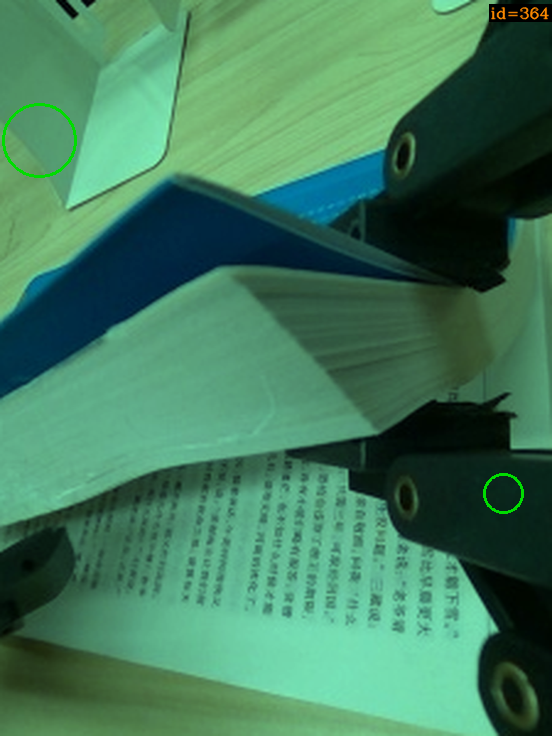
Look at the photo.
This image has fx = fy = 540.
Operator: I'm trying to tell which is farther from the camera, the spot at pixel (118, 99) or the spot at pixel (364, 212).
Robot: the spot at pixel (118, 99)
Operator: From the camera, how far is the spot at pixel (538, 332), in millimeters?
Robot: about 157 millimeters
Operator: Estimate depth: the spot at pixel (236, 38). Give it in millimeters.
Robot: about 321 millimeters
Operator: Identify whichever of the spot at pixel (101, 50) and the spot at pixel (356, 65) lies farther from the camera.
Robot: the spot at pixel (101, 50)
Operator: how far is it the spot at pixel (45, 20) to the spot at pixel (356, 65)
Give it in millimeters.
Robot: about 243 millimeters
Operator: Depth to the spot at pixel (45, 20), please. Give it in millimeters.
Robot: about 372 millimeters
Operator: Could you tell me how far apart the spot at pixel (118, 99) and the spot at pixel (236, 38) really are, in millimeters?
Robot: about 98 millimeters
